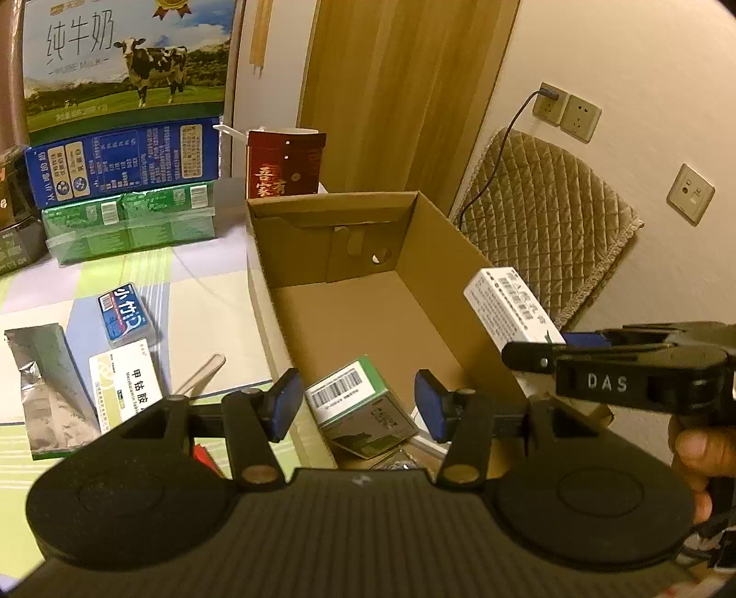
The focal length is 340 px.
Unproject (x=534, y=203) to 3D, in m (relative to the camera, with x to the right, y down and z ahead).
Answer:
(0.382, -0.199, 0.672)

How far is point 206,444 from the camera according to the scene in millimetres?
268

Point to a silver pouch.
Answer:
(51,391)

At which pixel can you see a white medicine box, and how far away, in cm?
(124,387), 25.9 cm

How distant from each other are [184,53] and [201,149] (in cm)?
13.2

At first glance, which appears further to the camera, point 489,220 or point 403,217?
point 489,220

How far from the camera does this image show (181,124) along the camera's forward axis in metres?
0.338

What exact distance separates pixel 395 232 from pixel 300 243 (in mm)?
127

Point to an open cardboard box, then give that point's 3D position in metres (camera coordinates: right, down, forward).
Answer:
[432, 256], at (0.085, -0.045, 0.408)

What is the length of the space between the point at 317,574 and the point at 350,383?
17.3cm

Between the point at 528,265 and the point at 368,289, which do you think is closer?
the point at 368,289

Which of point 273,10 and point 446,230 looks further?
point 273,10

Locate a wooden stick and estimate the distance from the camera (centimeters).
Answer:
(202,373), 31.9 centimeters

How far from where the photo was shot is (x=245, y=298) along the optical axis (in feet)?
1.328

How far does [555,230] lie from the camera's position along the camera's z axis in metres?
0.634

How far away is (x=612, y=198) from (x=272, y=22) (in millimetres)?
886

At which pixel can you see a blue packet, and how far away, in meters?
[124, 312], 0.310 meters

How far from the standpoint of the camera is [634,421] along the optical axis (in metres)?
0.571

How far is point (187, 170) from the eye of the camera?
15.19 inches

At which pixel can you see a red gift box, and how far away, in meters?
(285, 166), 0.417 meters

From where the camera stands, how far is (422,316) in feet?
1.444

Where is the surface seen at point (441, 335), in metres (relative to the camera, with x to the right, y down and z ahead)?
(0.099, 0.051, 0.416)

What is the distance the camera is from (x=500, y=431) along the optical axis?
0.089 m
